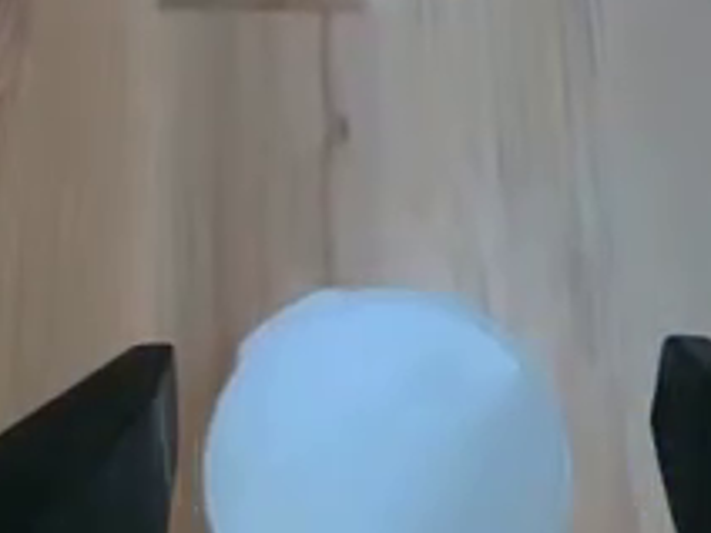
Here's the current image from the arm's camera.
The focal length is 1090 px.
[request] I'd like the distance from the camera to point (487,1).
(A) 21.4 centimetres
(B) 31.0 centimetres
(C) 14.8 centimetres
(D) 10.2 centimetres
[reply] A
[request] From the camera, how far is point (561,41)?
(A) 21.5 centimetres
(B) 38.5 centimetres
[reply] A
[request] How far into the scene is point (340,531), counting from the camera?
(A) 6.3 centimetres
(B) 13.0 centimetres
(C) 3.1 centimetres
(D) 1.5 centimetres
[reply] B
